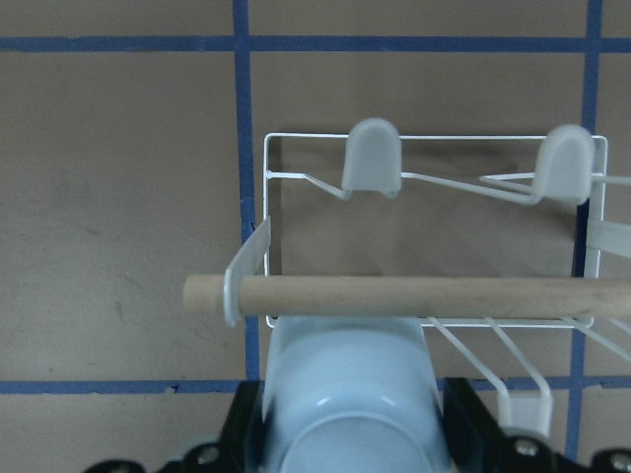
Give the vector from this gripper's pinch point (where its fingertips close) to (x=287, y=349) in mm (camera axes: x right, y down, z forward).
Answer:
(-23, -14, 17)

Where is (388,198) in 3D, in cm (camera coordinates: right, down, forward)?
(4.9, -2.6, 31.7)

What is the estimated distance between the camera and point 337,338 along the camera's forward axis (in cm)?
16.8

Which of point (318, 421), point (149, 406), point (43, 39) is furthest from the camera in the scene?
point (149, 406)

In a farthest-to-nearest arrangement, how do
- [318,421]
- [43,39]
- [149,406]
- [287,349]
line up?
1. [149,406]
2. [43,39]
3. [287,349]
4. [318,421]

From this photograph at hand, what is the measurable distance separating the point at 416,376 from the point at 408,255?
0.170 metres

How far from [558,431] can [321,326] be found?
0.272 m

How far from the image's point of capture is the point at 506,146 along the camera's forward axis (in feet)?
1.031

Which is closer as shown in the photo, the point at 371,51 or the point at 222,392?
the point at 371,51

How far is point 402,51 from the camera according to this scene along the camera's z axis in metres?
0.305

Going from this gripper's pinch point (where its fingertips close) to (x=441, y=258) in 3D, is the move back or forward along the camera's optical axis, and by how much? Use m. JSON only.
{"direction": "forward", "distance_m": 0.165}

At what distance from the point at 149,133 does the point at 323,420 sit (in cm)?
23.9

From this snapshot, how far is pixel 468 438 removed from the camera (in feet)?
0.407

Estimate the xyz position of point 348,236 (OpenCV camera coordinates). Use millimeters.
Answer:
(22, 0, 321)

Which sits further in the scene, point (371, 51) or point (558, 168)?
point (371, 51)

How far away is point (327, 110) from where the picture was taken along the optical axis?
31.0 cm

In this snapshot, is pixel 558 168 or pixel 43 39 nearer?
pixel 558 168

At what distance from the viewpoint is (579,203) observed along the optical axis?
321 mm

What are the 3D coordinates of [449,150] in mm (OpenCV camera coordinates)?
(90, -59, 314)

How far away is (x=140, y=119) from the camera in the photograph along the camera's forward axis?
0.309 meters

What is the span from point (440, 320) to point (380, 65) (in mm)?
183

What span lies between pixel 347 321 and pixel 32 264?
0.846 feet

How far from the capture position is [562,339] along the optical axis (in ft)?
1.098

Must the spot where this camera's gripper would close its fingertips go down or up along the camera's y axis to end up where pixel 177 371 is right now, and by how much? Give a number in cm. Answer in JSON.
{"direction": "down", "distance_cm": 4.1}

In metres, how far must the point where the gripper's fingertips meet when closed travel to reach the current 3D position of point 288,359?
0.028

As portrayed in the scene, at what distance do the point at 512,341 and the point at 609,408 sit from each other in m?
0.095

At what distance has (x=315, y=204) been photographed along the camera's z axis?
12.48 inches
